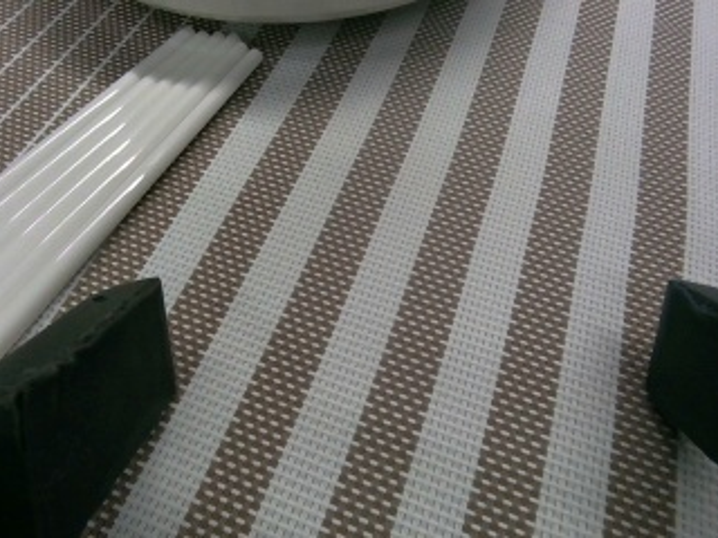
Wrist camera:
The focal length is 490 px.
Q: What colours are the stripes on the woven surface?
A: Brown and light grey
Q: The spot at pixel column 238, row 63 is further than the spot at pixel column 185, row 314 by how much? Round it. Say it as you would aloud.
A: Three centimetres
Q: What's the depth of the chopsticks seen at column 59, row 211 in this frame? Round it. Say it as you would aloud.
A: Eleven centimetres
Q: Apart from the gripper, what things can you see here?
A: White sticks, part of a rounded white object, and a striped woven mat
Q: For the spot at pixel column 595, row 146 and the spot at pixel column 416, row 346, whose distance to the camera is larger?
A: The spot at pixel column 595, row 146
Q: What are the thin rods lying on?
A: A striped woven mat
